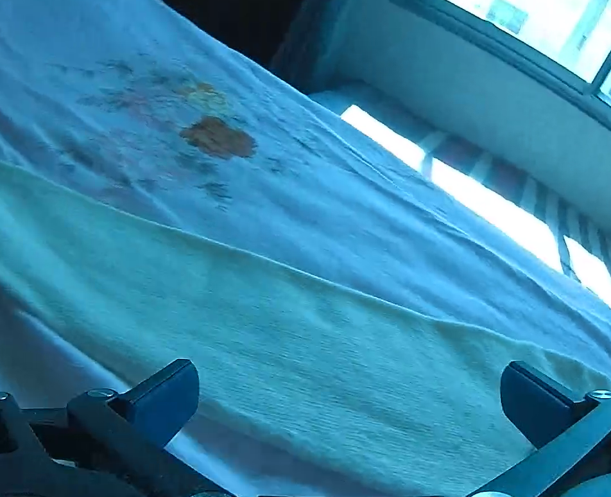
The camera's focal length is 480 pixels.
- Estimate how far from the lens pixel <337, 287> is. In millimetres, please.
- It's roughly 265 millimetres from the lens.
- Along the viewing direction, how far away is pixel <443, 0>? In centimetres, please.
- Looks like 171.7 centimetres.
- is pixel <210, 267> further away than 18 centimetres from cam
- yes
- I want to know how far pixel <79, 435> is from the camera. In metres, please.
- About 0.084 metres from the camera.
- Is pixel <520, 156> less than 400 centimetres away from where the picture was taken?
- yes
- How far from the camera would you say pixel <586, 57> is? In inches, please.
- Approximately 62.3 inches.
